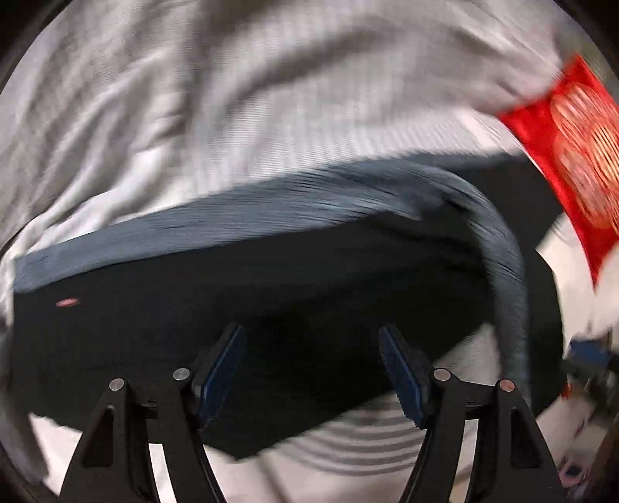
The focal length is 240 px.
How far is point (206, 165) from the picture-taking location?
0.726ft

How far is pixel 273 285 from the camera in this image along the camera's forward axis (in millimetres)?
176

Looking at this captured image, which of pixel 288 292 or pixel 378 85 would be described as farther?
pixel 378 85

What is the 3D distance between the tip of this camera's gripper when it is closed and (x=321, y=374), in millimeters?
53

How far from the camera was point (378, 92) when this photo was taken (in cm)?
22.9

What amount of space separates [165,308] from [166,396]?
0.416 ft

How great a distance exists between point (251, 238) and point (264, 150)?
0.349 ft

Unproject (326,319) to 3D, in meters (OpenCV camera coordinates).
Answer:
(0.011, 0.039, 0.170)

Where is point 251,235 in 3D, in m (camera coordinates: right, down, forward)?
(-0.048, -0.023, 0.188)

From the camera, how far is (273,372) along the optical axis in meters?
0.158

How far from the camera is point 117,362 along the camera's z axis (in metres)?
0.139

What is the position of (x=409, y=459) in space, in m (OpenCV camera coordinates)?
(0.084, 0.166, 0.141)

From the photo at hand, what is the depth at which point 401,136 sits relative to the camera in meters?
0.253

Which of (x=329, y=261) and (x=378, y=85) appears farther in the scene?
(x=378, y=85)

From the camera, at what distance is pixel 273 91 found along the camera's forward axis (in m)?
0.202

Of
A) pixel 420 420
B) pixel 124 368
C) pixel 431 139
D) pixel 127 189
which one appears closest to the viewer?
pixel 420 420

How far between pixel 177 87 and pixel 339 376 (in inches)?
11.50

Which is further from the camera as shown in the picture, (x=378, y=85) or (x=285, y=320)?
(x=378, y=85)

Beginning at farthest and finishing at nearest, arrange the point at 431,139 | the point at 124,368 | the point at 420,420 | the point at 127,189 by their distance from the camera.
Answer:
the point at 431,139, the point at 127,189, the point at 124,368, the point at 420,420

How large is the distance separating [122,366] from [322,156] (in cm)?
27.5

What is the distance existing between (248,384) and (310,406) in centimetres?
4.7

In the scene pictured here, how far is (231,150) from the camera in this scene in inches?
8.69

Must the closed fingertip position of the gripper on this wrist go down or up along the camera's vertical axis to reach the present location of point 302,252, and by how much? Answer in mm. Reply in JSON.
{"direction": "up", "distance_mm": 44}

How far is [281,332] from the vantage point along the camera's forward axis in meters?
0.166

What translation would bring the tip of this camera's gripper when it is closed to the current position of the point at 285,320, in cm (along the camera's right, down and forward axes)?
(-1.9, 0.6, 3.8)

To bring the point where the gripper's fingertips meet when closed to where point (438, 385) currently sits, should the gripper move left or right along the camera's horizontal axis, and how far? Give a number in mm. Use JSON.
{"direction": "right", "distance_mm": 44}

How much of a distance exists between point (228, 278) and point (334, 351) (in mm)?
96
